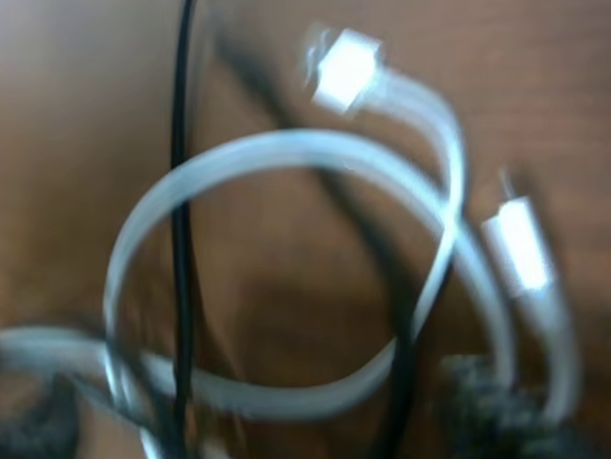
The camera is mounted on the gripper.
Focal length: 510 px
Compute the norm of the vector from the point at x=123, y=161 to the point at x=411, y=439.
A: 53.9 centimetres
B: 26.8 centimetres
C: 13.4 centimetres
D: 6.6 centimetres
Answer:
C
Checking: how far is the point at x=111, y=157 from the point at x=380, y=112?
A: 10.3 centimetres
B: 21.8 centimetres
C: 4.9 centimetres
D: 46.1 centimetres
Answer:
A
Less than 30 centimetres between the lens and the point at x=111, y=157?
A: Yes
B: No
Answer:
A
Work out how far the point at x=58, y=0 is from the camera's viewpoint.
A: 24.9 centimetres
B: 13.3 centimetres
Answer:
A
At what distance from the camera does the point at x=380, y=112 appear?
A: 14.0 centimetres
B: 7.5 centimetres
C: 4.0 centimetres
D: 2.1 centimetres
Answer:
A
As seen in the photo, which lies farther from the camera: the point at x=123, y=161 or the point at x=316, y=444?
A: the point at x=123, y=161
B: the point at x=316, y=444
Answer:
A
